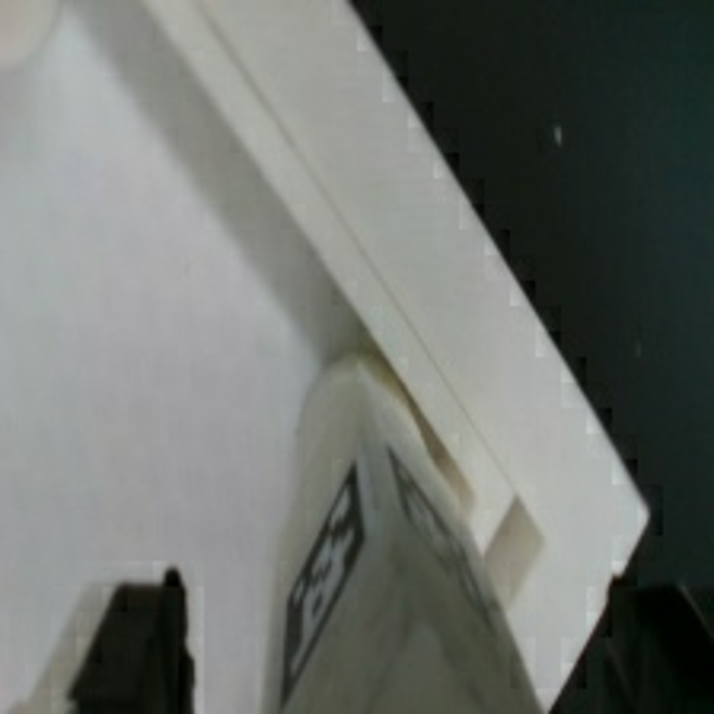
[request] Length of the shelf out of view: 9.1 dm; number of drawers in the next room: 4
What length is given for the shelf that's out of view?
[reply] The shelf's length is given as 9.1 dm.
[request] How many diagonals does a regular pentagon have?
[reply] A regular pentagon has five diagonals.
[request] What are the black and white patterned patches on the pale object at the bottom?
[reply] Printed square-patterned markers
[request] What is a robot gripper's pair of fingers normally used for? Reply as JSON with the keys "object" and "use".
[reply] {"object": "gripper fingers", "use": "grasping and holding things"}
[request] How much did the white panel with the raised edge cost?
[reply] The photo can't show what the panel cost, so I can't tell.
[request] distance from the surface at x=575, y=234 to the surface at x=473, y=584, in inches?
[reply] ~3.3in
